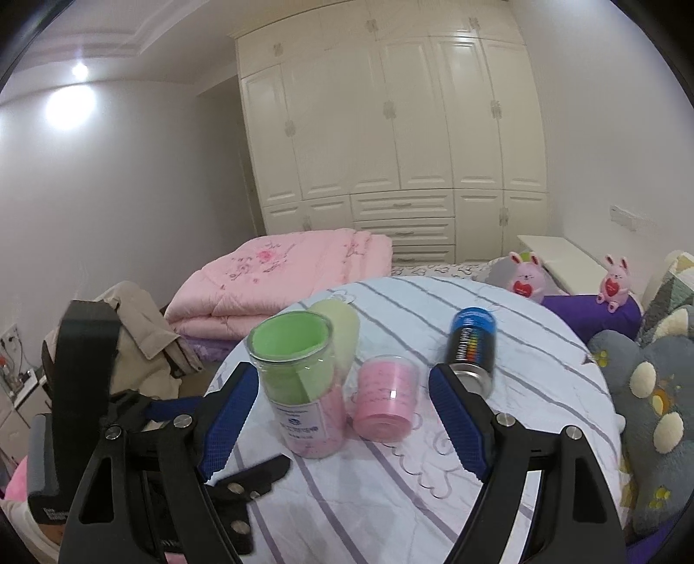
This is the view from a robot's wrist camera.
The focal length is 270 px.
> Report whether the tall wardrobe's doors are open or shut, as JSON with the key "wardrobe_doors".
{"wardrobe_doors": "shut"}
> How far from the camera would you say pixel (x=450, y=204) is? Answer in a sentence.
From where the picture was taken, pixel (x=450, y=204) is about 1.8 m away.
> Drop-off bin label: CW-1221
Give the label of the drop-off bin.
The drop-off bin's label is CW-1221.
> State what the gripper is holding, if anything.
The gripper does not appear to be holding anything.
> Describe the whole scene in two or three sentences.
A black gripper with blue pads reaches over a white table with grey lines, where a few cup-like containers and a dark can with a blue top stand. Behind the table are a pink floral quilt and a tall cream wardrobe with drawers. Pink rabbit toys and a grey plush toy are on the right.
